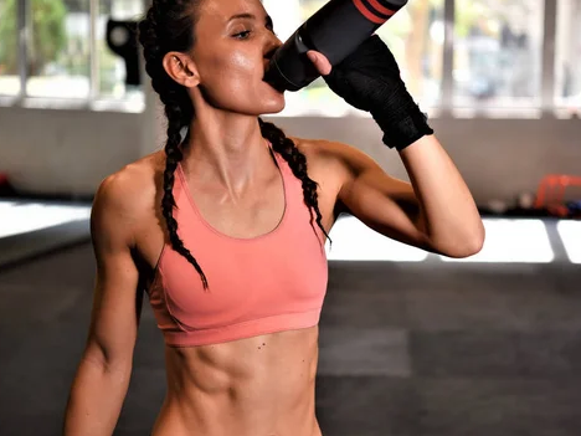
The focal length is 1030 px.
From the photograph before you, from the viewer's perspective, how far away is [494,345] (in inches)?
191

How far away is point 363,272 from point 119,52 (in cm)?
412

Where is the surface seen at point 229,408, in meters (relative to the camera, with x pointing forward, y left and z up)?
(1.53, 0.09, -0.28)

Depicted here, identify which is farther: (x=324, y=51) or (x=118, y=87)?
(x=118, y=87)

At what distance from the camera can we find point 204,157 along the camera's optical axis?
156 centimetres

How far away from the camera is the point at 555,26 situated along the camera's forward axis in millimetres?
9634

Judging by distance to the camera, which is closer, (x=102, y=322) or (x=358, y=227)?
(x=102, y=322)

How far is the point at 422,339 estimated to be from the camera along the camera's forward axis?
499cm

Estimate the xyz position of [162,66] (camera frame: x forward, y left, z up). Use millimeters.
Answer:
(1530, 190, 224)

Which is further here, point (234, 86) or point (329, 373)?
point (329, 373)

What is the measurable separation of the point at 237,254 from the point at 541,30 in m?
8.77

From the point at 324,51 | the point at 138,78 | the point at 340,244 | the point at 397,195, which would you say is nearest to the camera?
the point at 324,51

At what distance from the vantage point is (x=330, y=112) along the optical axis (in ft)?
33.2

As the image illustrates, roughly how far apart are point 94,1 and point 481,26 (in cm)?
390

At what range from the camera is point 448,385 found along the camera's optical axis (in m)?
4.24

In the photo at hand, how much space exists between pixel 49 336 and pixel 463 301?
2296 millimetres

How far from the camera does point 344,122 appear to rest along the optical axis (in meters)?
9.82

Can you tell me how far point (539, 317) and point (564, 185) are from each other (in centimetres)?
437

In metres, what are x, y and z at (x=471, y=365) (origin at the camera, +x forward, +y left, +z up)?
(4.51, -0.79, -0.65)

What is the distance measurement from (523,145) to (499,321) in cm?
462

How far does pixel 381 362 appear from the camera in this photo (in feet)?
15.1

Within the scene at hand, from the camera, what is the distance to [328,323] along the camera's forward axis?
533 centimetres

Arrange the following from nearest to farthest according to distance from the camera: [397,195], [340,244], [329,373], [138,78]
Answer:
[397,195] → [329,373] → [340,244] → [138,78]
